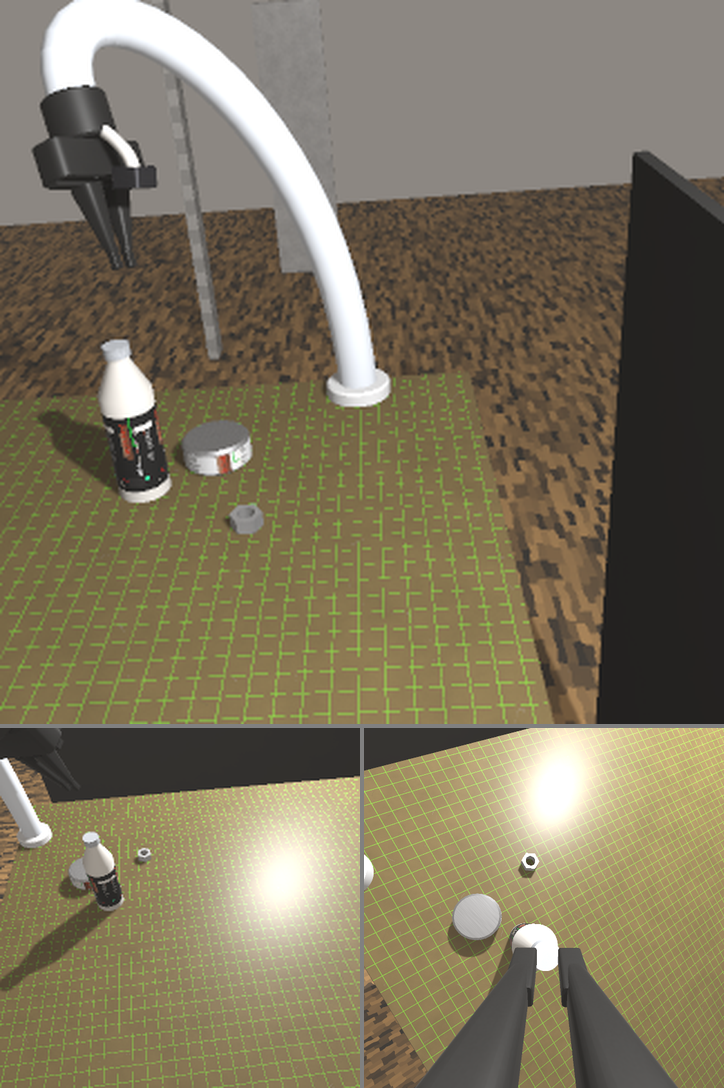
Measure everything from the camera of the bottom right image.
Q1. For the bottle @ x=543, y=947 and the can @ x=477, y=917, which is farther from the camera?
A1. can

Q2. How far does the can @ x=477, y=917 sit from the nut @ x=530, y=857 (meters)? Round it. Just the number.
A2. 0.17

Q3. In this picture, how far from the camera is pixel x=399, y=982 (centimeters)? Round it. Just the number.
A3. 30

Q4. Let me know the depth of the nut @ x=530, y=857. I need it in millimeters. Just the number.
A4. 364

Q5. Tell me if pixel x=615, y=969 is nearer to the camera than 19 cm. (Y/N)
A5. N.

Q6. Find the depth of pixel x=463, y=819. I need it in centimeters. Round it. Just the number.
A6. 35

